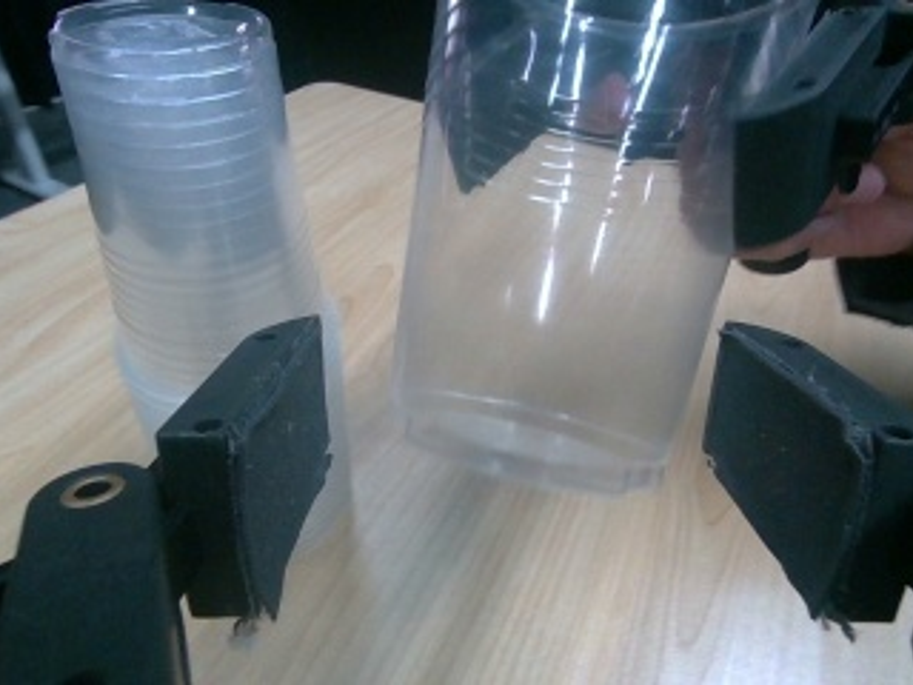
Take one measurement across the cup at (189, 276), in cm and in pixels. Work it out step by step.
Actual size ≈ 5.5 cm
Opposite edges: (111, 293), (309, 251)
Apparent size = √((309 - 111)² + (293 - 251)²) = 202 px
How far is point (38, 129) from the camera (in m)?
1.89
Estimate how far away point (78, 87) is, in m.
0.14
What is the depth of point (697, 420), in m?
0.31
